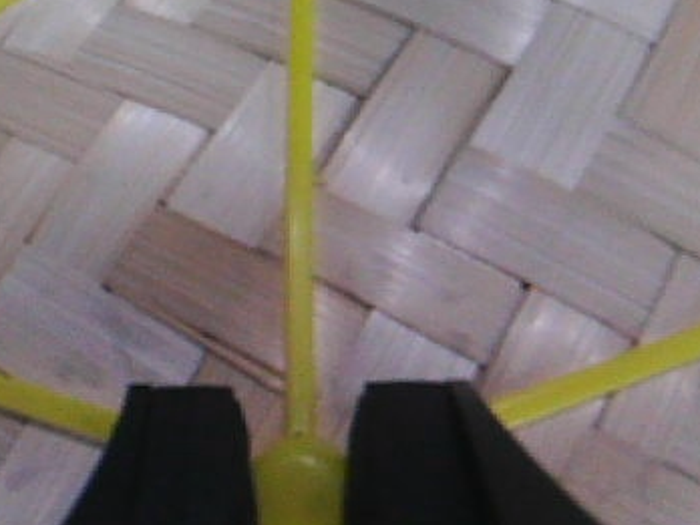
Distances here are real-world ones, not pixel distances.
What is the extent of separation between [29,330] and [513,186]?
7.1cm

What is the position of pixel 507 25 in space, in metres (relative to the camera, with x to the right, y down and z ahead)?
(0.023, -0.035, 0.146)

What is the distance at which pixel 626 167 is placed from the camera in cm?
14.0

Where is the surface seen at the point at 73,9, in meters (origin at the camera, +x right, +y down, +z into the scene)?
(-0.044, -0.041, 0.155)

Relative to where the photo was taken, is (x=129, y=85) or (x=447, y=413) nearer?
(x=447, y=413)

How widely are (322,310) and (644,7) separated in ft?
0.22

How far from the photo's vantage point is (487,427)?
0.10 metres

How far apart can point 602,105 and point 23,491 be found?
9.7 centimetres

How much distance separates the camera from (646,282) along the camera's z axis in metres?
0.14

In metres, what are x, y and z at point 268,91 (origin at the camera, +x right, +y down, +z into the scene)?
(-0.012, -0.025, 0.144)

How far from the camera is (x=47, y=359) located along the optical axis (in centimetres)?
13.7

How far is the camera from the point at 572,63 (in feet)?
0.47

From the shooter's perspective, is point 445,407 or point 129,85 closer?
point 445,407

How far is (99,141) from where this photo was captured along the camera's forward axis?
0.477 feet

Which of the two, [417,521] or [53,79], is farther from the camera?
[53,79]

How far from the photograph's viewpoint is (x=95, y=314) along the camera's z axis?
0.450 ft

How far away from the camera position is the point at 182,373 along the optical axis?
133 millimetres

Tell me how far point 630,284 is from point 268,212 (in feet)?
0.16

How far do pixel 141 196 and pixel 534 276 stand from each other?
5.6 cm

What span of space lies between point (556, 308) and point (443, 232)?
0.02 metres

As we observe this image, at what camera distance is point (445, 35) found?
0.478 feet
